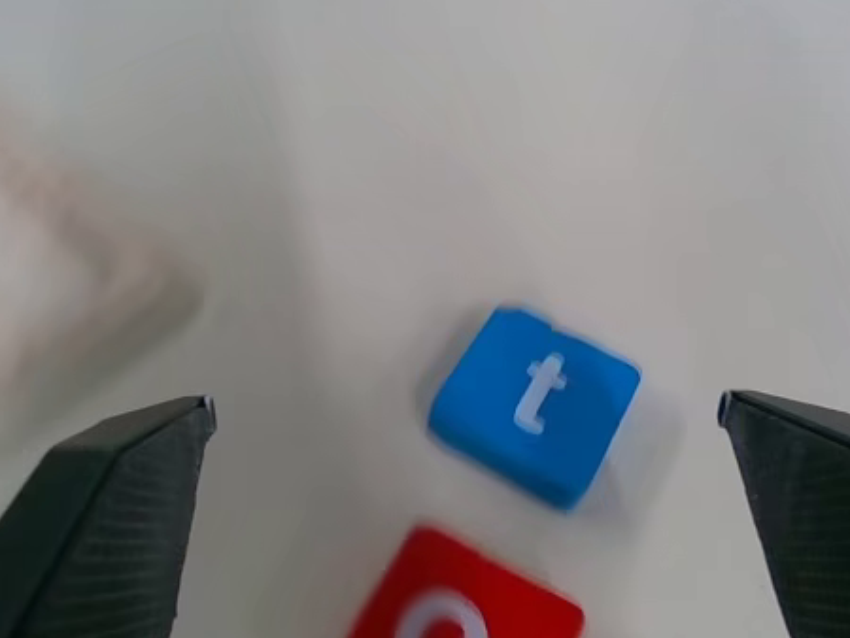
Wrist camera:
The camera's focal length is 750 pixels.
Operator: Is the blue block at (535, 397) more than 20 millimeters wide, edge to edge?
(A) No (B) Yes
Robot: B
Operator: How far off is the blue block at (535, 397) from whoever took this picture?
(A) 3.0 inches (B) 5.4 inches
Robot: B
